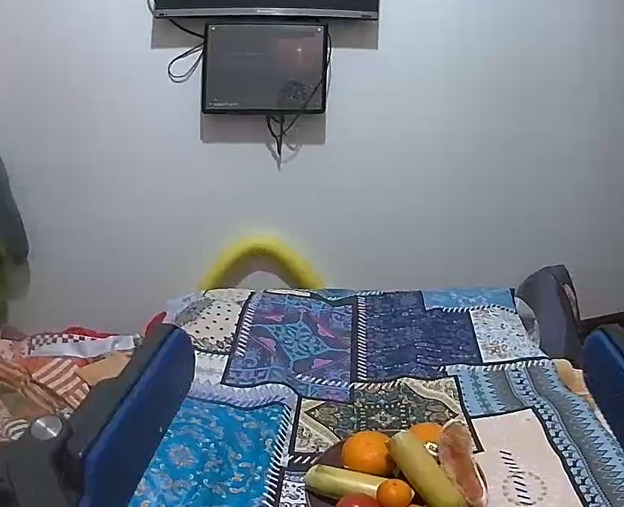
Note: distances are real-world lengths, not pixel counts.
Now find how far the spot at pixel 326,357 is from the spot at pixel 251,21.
~106.7 centimeters

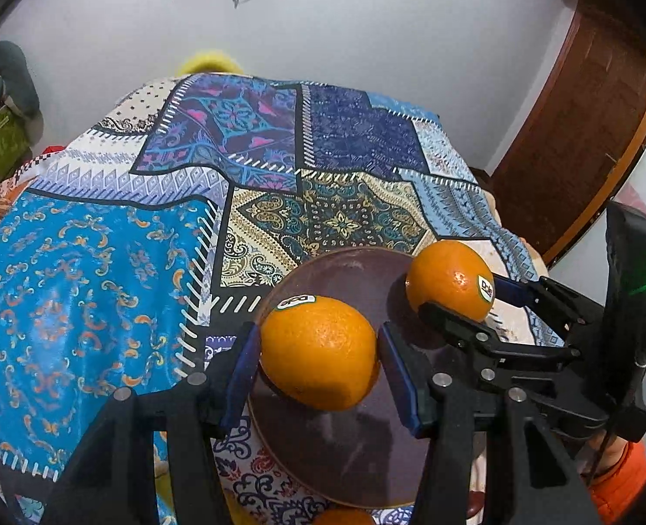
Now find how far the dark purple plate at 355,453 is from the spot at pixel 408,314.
~11.1 centimeters

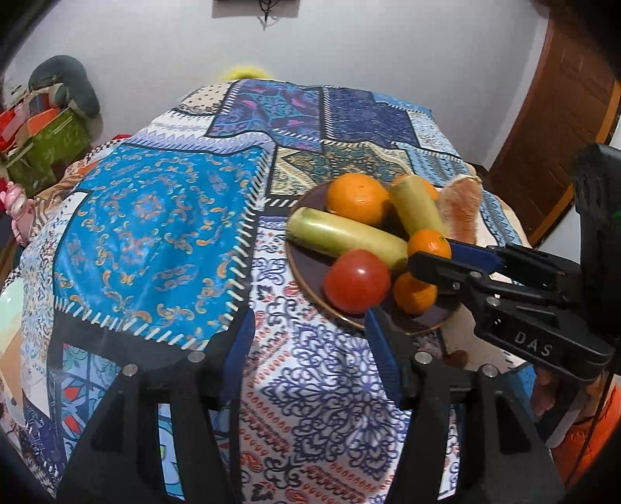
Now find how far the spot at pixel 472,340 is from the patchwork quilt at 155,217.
~33.1 centimeters

